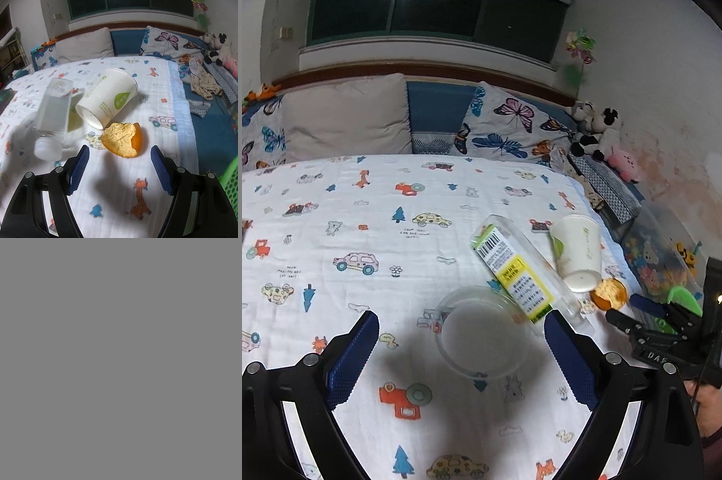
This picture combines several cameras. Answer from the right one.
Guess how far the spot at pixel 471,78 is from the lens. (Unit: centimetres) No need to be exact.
112

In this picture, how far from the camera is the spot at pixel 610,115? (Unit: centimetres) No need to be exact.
97

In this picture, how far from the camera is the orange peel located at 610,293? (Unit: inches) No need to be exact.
10

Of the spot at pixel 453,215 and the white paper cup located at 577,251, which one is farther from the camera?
spot at pixel 453,215

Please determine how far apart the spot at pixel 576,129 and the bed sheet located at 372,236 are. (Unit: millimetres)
1341

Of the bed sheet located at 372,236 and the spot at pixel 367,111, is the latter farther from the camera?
Yep

